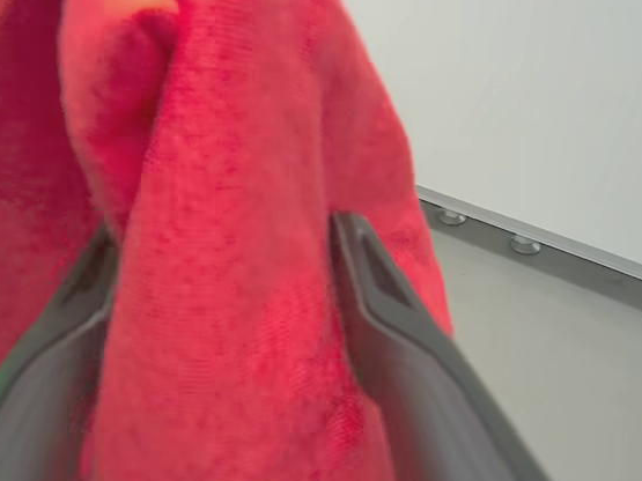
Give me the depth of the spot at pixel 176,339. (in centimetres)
7.3cm
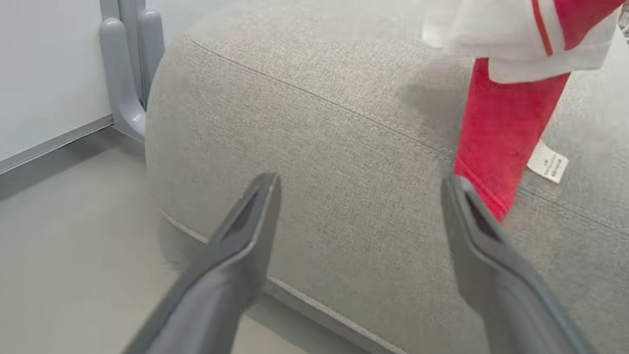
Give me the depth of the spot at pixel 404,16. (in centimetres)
44.7cm
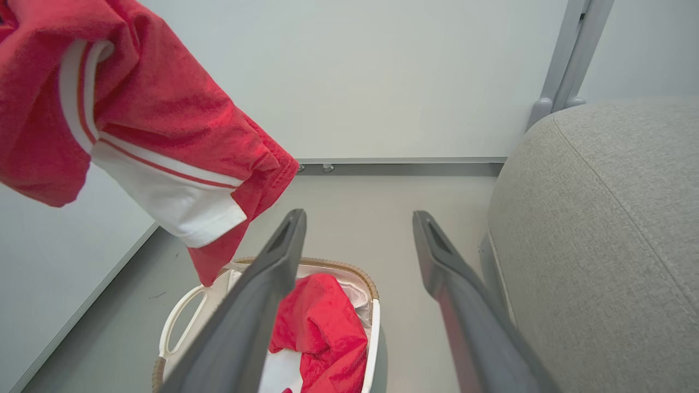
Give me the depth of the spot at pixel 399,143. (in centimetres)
72.7cm
